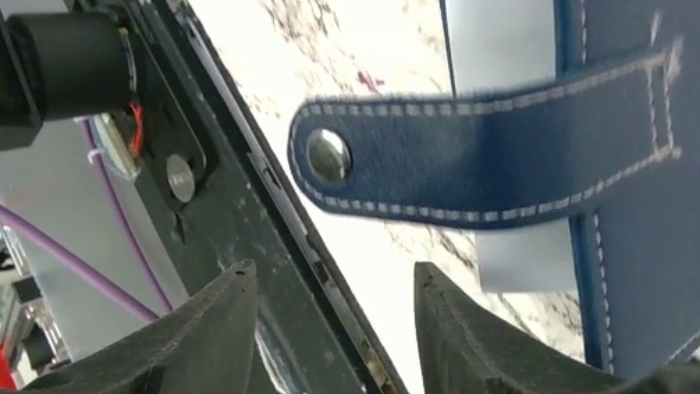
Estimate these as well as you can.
the navy card holder located at x=657, y=31 axial distance ahead of gripper: 5 millimetres
the navy card holder located at x=657, y=31 side relative to gripper (left/right): right
